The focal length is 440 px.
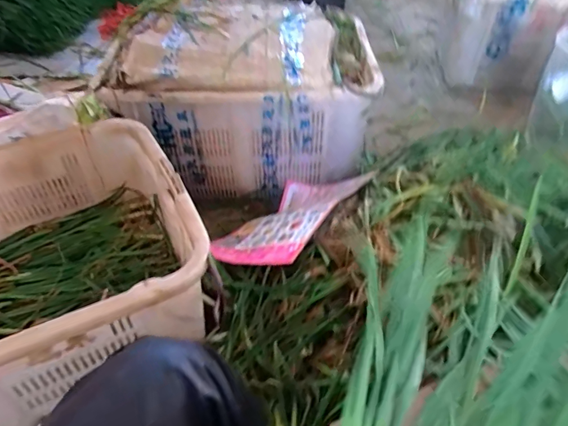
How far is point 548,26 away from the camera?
1.428 metres

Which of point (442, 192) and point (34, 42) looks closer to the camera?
point (442, 192)

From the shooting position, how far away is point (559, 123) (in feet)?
3.284

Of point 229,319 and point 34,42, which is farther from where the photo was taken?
point 34,42

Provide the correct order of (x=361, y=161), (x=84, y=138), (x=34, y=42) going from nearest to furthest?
(x=84, y=138), (x=361, y=161), (x=34, y=42)

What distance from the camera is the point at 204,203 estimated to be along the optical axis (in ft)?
4.056

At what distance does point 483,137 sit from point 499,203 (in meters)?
0.244

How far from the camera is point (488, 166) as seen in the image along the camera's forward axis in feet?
3.005

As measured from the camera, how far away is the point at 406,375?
1.324 feet

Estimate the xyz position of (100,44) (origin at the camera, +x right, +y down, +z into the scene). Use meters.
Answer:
(-0.704, -0.649, 1.723)

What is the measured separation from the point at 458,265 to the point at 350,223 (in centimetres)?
20.9

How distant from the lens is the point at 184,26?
1.123 m

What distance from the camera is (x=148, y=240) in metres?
0.917

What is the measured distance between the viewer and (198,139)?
1.065m

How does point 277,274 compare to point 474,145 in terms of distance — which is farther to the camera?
point 474,145

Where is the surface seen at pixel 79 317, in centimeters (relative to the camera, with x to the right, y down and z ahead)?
(-26.0, 13.3, 56.9)

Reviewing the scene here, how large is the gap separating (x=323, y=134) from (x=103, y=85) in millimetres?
503

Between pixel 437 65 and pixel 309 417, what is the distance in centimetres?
154.3

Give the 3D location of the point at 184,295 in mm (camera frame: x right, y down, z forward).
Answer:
(-142, 117, 634)

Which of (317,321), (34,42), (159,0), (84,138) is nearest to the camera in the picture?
(317,321)

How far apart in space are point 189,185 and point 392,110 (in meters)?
0.794

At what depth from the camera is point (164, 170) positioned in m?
0.776

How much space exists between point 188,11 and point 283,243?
77.5cm
